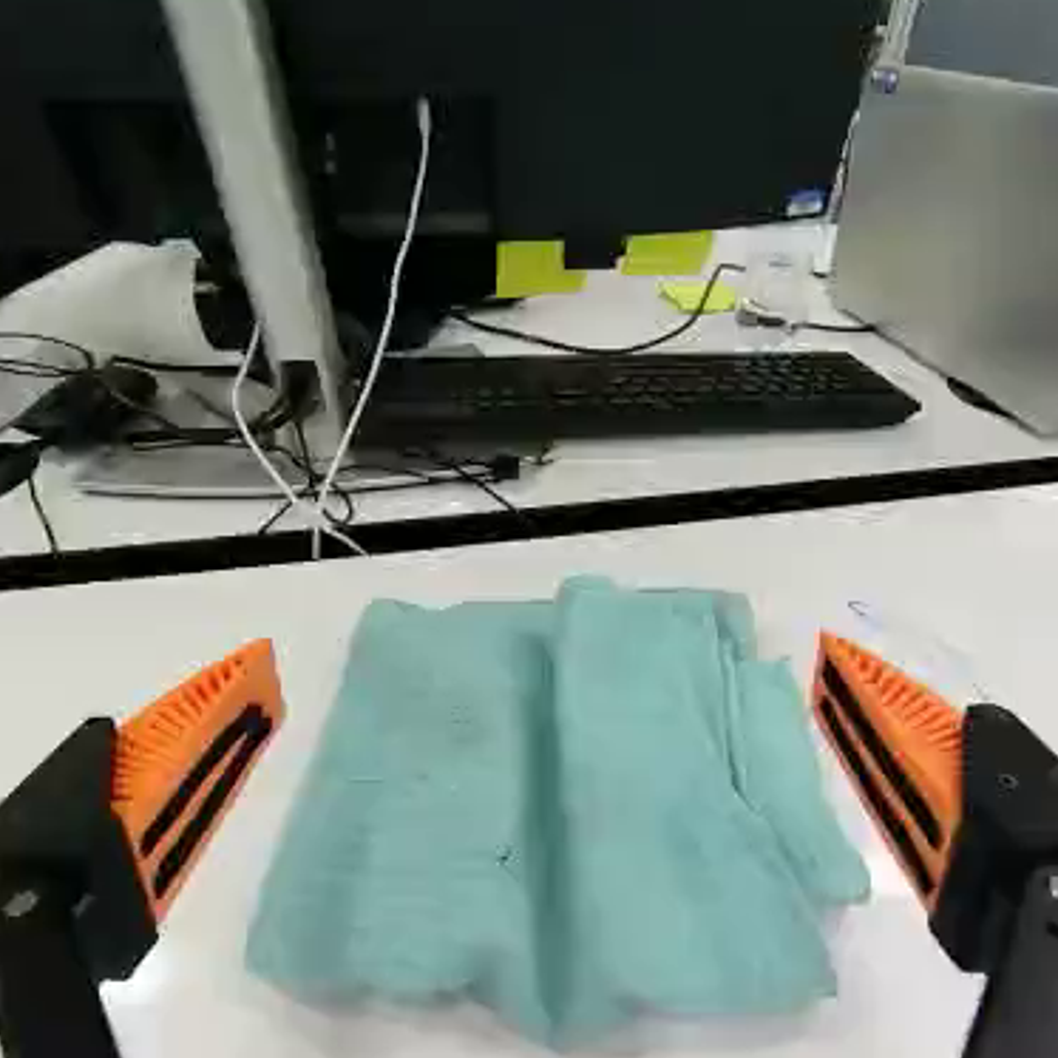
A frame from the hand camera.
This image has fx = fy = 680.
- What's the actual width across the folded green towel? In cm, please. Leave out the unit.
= 23
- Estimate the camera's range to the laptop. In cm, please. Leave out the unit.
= 52
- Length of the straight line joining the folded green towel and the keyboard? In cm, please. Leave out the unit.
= 34
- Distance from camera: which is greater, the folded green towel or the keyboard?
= keyboard
